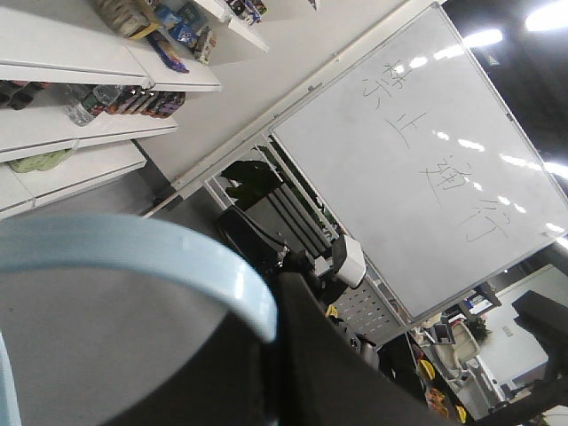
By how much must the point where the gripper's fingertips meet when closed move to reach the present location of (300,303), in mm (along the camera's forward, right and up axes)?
(-22, 6, 6)

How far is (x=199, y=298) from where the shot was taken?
2.248 m

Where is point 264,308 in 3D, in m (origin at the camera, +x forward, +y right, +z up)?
(0.096, -0.002, -0.025)

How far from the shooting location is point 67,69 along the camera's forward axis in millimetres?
903

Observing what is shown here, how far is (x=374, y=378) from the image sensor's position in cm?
7.1

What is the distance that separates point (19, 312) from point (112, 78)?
2.495ft

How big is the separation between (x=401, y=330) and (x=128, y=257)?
89.53 inches

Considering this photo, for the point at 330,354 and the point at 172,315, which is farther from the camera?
the point at 172,315

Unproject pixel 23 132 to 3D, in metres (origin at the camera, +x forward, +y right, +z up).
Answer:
(1.146, -0.643, 0.163)

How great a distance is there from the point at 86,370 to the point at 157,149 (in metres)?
1.308

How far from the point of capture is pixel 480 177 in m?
1.955

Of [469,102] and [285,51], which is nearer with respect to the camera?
[469,102]

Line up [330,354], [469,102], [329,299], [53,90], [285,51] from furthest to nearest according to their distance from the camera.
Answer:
1. [285,51]
2. [469,102]
3. [53,90]
4. [329,299]
5. [330,354]

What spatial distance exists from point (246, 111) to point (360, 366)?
231.8cm

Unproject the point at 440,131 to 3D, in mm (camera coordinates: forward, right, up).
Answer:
(1941, 739, 281)

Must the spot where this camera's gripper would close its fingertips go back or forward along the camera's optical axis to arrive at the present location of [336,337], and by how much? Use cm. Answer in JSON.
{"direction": "back", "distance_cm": 3.6}

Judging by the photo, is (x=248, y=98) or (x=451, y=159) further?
(x=248, y=98)

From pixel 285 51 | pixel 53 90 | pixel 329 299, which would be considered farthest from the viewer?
pixel 285 51

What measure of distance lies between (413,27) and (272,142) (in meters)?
0.802

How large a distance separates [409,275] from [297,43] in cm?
126.8

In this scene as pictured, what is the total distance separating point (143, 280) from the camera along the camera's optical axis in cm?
193.6

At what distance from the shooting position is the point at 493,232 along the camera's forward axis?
200.0 cm

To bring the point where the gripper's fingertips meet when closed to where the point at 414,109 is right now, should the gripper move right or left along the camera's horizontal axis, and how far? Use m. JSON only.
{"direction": "right", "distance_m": 0.620}

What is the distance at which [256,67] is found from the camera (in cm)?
227.0

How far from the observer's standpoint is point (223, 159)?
2348 mm

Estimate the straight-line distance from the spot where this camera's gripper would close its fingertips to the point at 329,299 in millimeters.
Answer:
352

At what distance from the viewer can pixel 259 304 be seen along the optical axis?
9.5 cm
